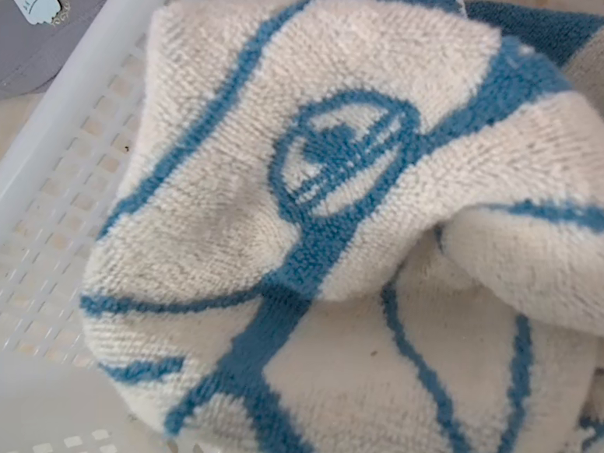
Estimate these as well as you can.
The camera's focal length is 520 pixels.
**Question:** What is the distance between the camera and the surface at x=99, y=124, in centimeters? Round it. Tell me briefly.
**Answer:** Approximately 25 centimetres.

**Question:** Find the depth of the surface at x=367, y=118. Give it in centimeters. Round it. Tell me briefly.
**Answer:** Estimated at 11 centimetres.

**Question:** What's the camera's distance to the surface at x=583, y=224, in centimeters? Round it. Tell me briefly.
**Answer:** The camera is 9 centimetres from the surface at x=583, y=224.

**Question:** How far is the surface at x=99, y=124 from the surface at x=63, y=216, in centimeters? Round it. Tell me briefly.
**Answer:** Somewhere around 4 centimetres.

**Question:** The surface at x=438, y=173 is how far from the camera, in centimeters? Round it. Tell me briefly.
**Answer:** Maybe 11 centimetres.

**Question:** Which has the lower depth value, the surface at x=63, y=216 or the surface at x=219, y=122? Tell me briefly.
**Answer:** Going with the surface at x=219, y=122.

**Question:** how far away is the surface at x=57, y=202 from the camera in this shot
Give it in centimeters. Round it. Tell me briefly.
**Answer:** Maybe 25 centimetres.

